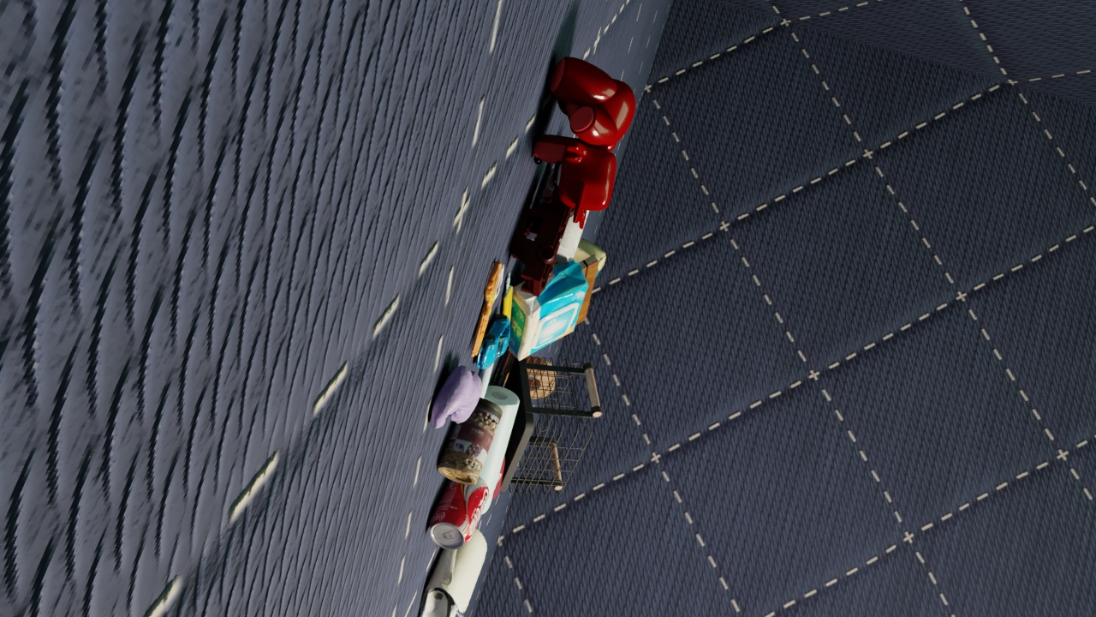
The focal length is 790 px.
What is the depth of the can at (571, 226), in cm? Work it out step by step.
Opposite edges: (551, 166), (572, 259)
Actual span ≈ 14.4 cm
Apparent span = sqrt((572 - 551)^2 + (259 - 166)^2) = 95 px
Distance from the camera = focal length * actual span / apparent span = 790 * 14.4 / 95 = 119.7 cm
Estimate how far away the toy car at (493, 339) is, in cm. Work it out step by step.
Opposite edges: (502, 314), (483, 370)
Actual span ≈ 8.1 cm
Apparent span = sqrt((502 - 483)^2 + (370 - 314)^2) = 59 px
Distance from the camera = focal length * actual span / apparent span = 790 * 8.1 / 59 = 108.5 cm
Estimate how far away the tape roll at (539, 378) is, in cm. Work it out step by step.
Opposite edges: (539, 357), (544, 398)
Actual span ≈ 7.7 cm
Apparent span = sqrt((544 - 539)^2 + (398 - 357)^2) = 41 px
Distance from the camera = focal length * actual span / apparent span = 790 * 7.7 / 41 = 148.4 cm
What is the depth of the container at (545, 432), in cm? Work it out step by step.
Opposite edges: (546, 362), (546, 490)
Actual span ≈ 22.8 cm
Apparent span = 490 - 362 = 128 px
Distance from the camera = focal length * actual span / apparent span = 790 * 22.8 / 128 = 140.7 cm
